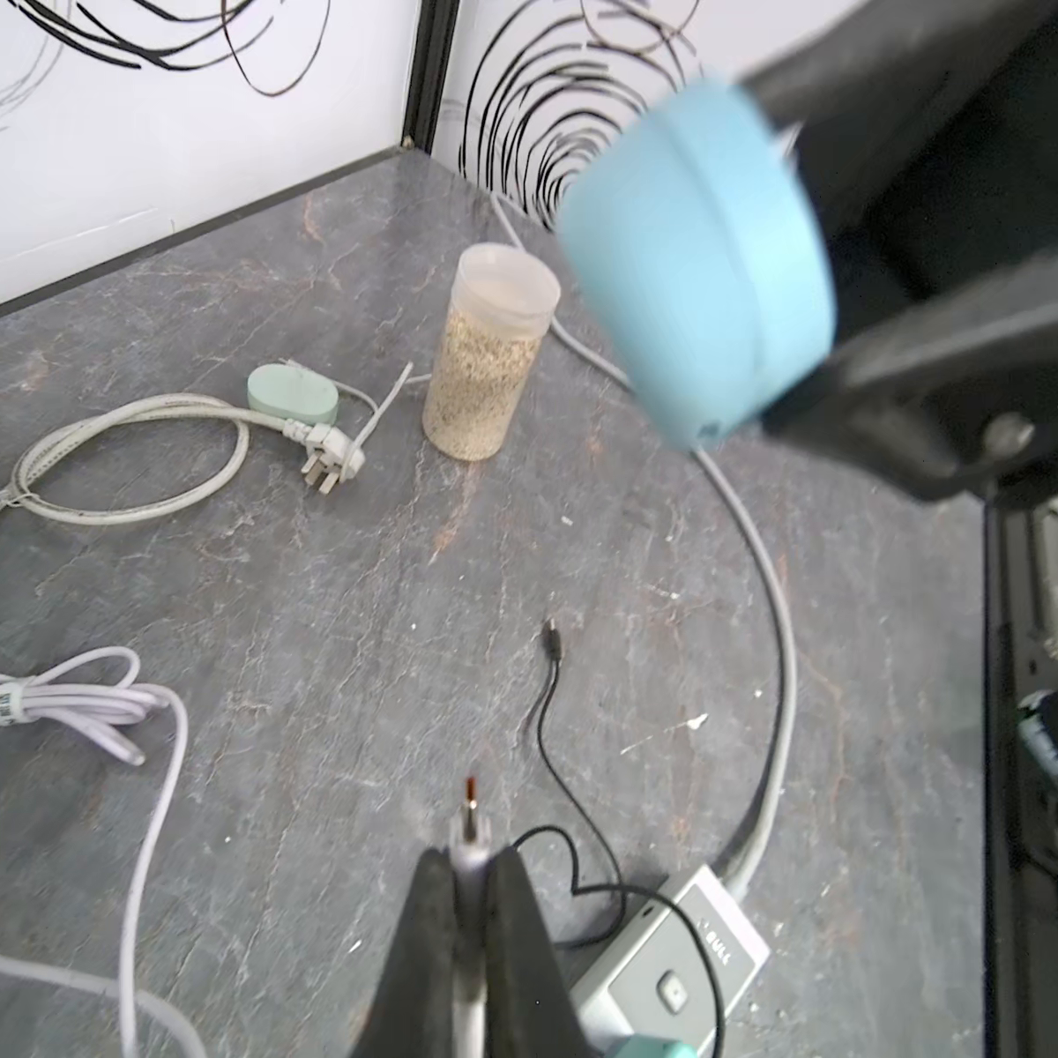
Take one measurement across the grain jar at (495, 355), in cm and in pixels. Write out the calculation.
Real span ≈ 6.1 cm
Edge pixels: (440, 342), (533, 365)
Span in the image = √((533 - 440)² + (365 - 342)²) = 96 px
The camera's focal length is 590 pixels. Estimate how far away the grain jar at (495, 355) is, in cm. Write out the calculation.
Depth = focal length × real span / span in the image = 590 × 6.1 / 96 = 37.5 cm
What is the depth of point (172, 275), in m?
0.469
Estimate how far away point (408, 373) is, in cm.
46.6
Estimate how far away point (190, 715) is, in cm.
29.4
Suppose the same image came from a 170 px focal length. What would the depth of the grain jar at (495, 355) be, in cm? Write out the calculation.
Depth = focal length × real span / span in the image = 170 × 6.1 / 96 = 10.8 cm
